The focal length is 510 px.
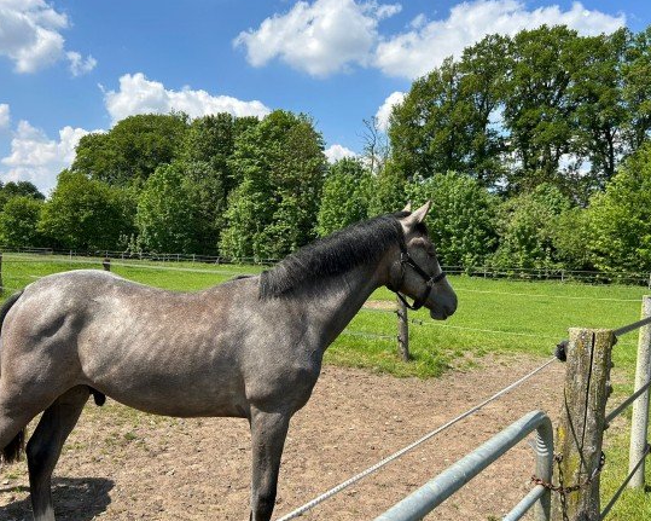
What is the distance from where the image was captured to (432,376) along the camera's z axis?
327 inches

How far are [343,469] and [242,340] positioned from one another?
7.79 ft

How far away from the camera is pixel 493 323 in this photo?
1468 cm

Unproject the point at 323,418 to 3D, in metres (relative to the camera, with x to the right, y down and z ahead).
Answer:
(-0.03, 1.91, 6.11)

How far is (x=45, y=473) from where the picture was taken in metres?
3.38

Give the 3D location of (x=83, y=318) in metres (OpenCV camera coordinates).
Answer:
(-1.48, 0.36, 3.09)

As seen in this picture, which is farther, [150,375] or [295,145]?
[295,145]

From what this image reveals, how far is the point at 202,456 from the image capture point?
491 centimetres

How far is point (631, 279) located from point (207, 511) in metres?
30.0

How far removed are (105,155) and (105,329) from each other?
72331 mm

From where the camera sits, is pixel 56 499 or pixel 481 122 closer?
pixel 56 499

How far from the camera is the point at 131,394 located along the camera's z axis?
3.04m

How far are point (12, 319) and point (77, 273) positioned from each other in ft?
1.52

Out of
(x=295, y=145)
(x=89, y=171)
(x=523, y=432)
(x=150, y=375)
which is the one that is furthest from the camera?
(x=89, y=171)

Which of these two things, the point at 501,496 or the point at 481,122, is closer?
the point at 501,496

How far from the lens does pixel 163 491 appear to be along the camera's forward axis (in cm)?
419

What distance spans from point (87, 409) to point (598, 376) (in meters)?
5.82

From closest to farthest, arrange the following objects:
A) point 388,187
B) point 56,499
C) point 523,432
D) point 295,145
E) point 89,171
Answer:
point 523,432, point 56,499, point 388,187, point 295,145, point 89,171

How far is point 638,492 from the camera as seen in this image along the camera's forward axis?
4.26 m

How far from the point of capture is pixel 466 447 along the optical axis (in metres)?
5.32

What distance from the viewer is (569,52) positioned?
133ft

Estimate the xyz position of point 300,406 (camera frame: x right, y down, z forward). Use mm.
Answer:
(-154, 886, 3067)

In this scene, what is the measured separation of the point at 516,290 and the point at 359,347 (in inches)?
720
